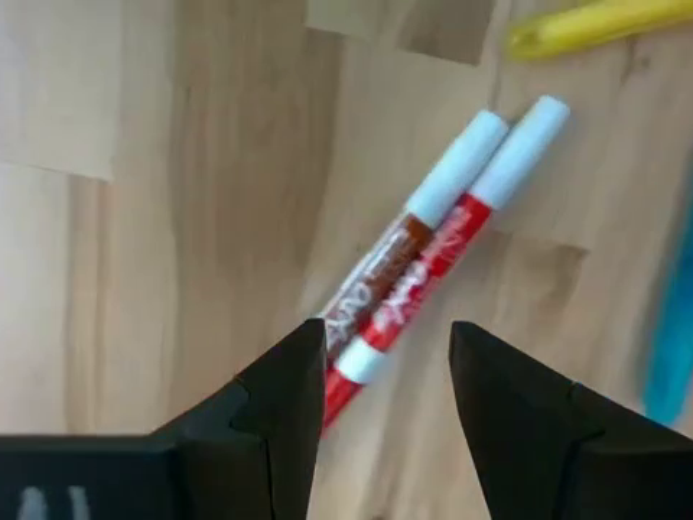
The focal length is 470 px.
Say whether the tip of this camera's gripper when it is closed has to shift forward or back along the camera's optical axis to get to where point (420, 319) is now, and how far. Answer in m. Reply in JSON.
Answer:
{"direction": "forward", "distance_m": 0.028}

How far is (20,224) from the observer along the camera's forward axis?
13.1 centimetres

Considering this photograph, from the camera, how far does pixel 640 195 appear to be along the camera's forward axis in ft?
0.41

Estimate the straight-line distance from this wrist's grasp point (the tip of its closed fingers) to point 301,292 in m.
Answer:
0.04

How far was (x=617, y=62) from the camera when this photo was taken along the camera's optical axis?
4.58 inches

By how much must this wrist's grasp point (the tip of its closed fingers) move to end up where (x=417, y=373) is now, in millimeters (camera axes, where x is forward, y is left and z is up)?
(33, -10, -15)

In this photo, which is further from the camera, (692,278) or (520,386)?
(692,278)

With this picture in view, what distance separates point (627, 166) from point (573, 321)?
4.6 cm

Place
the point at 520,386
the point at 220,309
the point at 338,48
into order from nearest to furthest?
the point at 520,386
the point at 338,48
the point at 220,309

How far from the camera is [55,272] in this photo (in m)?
0.14

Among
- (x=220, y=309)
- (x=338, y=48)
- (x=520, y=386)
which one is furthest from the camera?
(x=220, y=309)

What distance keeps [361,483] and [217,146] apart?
0.12 m

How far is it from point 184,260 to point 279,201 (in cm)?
3.2

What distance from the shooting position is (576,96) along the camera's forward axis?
0.12 meters

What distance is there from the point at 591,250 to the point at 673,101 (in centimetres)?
4.3

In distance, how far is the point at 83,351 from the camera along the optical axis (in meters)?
0.14

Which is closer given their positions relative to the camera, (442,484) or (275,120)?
(275,120)

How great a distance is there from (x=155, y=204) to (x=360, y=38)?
0.07 meters

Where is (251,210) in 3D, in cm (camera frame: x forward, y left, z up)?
(12.9, 2.6, 1.4)

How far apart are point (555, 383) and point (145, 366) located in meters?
0.12

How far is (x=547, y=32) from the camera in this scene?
110mm

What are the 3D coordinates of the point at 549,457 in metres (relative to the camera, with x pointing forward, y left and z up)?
(0.065, -0.029, -0.028)

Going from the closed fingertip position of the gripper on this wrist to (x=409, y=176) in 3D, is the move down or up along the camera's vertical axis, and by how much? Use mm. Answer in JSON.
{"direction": "up", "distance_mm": 42}

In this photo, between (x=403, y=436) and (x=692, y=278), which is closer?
(x=692, y=278)

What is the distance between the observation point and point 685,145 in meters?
0.12

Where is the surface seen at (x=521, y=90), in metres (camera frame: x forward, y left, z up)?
(0.119, -0.045, 0.043)

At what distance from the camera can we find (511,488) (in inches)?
2.97
